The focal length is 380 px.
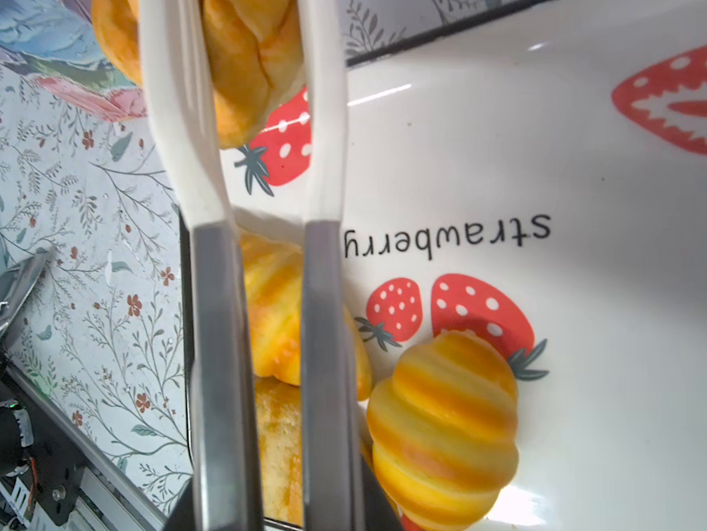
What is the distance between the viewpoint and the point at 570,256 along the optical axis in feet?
0.669

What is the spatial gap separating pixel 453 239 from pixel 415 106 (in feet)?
0.246

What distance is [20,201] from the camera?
356mm

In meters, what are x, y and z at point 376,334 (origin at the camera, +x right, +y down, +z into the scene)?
(0.012, 0.039, 0.232)

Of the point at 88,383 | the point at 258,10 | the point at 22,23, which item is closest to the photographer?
the point at 258,10

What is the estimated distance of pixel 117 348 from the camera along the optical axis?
0.304m

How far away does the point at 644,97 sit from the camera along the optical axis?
19.5 cm

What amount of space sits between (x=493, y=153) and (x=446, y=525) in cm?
17.2

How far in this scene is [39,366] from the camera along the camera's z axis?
0.340 m

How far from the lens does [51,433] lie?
1.044ft

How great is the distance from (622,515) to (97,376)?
0.374 m

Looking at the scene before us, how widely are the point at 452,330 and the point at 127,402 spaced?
275 millimetres

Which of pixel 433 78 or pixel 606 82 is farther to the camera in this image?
pixel 433 78

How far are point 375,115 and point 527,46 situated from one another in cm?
8.0

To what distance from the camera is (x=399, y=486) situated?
187mm

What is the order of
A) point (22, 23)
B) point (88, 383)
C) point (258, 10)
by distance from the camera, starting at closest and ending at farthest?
point (258, 10) → point (22, 23) → point (88, 383)

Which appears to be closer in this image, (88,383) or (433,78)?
(433,78)

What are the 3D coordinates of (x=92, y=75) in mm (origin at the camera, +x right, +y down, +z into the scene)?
(-173, -119, 218)

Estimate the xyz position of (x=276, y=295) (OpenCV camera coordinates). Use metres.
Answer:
(-0.042, 0.015, 0.198)

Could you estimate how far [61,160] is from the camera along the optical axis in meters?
0.335

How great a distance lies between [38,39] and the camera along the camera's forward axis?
0.586ft

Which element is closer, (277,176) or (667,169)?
(667,169)

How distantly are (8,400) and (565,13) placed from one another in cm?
53.8
